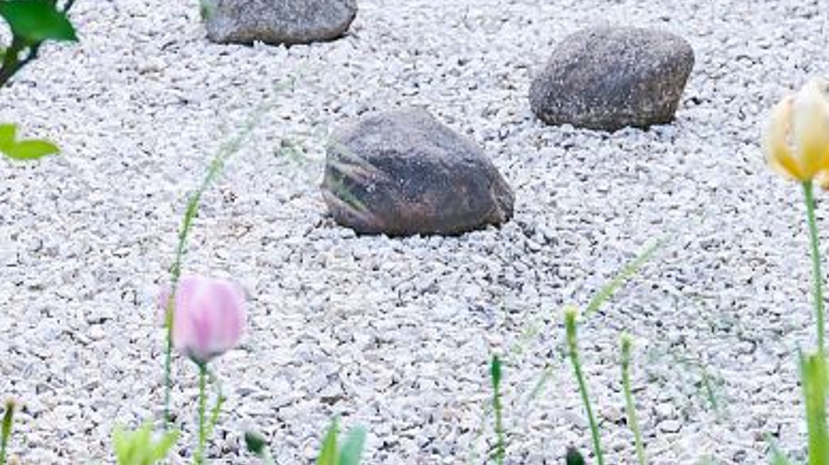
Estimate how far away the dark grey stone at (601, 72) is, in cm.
409.8
